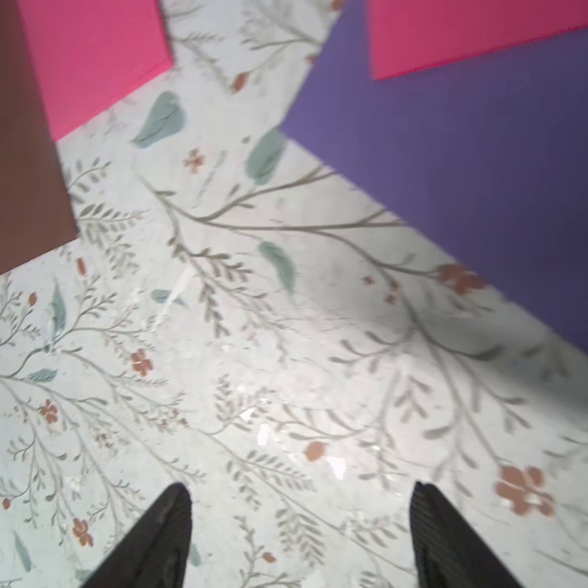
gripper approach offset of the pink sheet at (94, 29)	6.1 inches
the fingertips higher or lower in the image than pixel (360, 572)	Higher
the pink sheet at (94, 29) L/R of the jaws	Left
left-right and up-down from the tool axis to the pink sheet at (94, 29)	4.2 inches to the left and 4.6 inches up
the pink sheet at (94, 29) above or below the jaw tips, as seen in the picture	Above
